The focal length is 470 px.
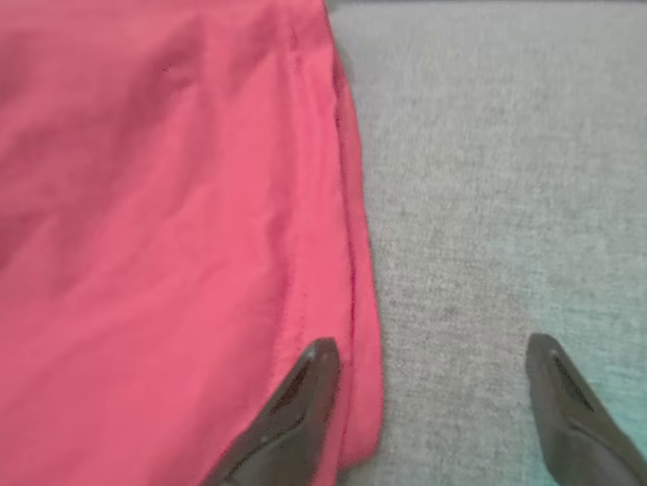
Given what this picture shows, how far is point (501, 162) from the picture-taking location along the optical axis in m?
0.14

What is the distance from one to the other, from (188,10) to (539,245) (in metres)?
0.16

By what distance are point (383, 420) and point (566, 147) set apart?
0.10 m

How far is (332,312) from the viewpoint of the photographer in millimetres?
121

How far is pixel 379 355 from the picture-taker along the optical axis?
111mm

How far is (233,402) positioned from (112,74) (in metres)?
0.13

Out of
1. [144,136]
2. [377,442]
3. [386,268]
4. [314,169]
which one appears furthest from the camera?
[144,136]

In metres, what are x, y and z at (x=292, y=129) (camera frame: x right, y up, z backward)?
(-0.009, 0.037, -0.168)

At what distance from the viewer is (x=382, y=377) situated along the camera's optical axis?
0.361ft

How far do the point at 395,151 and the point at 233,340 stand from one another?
3.19 inches

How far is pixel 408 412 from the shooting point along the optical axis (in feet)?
0.34

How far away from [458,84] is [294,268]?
0.09 metres

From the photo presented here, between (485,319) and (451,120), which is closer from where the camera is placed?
(485,319)

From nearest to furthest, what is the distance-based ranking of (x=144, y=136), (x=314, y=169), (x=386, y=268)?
(x=386, y=268) < (x=314, y=169) < (x=144, y=136)

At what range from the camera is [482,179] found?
0.14 m

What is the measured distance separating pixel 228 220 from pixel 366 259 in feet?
0.15

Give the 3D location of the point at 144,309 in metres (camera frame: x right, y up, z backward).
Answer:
(-0.046, -0.018, -0.132)

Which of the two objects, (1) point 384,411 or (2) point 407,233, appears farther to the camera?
(2) point 407,233

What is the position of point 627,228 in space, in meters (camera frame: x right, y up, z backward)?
(0.083, 0.005, -0.116)

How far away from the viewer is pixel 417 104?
0.559 feet

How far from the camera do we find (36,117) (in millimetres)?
181

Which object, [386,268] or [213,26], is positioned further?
[213,26]

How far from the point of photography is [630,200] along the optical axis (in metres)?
0.12
